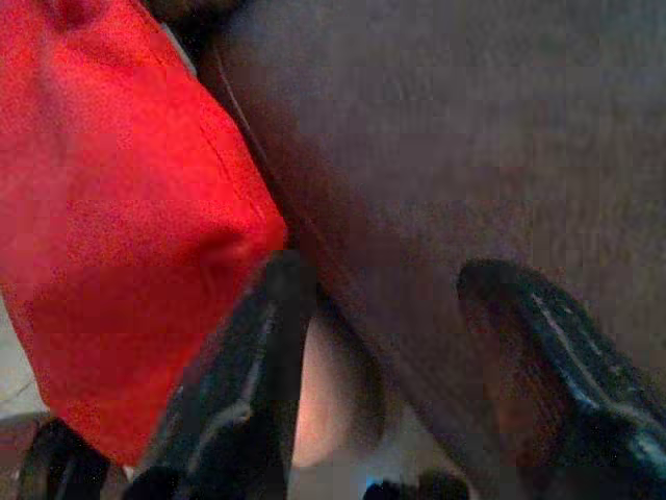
Measured from the camera, point (454, 122) is 6.9 inches away.
Point (104, 84) has a depth from the camera of 7.2 inches.
The distance from point (107, 405) to point (104, 84) is 5.4 inches.
